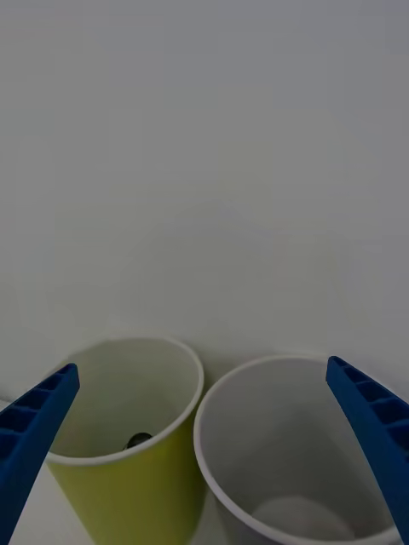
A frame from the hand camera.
> Tell me the distance between the spot at 200,160 and the spot at 18,180. Give it in cm. Round it.
27 centimetres
> Tell me the distance between the camera and the spot at 274,27. Give it in cm. Round it.
28 centimetres
> Need depth of the spot at 328,303 from the camera. Give it in cm. Round it.
36 centimetres
> From where this photo was taken, how far away is the spot at 200,160 (cm)? Round it.
35 centimetres
